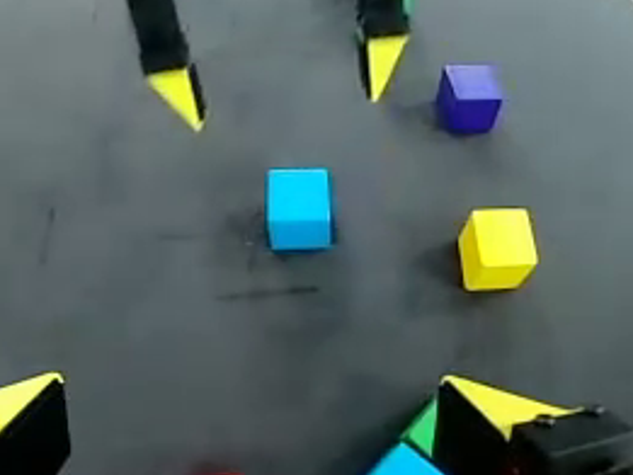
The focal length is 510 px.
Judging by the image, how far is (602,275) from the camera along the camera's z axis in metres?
0.26

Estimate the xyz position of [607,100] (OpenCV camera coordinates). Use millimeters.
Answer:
(218, -95, 325)

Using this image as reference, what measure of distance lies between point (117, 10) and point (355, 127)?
23.0 cm

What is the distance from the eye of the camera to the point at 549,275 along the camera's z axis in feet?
0.86

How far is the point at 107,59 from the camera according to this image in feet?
1.12

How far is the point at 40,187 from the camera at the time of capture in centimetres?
28.6

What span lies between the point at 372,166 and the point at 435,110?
0.06m

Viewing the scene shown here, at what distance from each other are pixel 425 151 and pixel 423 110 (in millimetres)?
33

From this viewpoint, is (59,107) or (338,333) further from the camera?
(59,107)

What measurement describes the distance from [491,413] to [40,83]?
0.37 metres

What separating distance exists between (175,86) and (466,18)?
24.9cm

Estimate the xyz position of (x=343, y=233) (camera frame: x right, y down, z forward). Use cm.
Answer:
(1.4, -0.2, 27.3)

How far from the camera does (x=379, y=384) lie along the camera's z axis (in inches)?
9.27

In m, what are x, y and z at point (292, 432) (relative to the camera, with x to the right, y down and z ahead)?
(-0.009, 0.090, 0.224)

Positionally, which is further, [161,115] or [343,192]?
[161,115]

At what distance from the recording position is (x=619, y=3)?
38.7cm

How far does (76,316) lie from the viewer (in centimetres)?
24.7

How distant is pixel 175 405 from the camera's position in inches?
8.97

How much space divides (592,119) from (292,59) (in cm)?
21.8

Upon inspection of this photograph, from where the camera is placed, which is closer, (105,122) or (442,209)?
(442,209)

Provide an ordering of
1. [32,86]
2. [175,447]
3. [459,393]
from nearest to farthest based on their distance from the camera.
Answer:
[459,393], [175,447], [32,86]

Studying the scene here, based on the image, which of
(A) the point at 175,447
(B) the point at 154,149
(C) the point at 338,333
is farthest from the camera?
(B) the point at 154,149

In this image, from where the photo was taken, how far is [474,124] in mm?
300
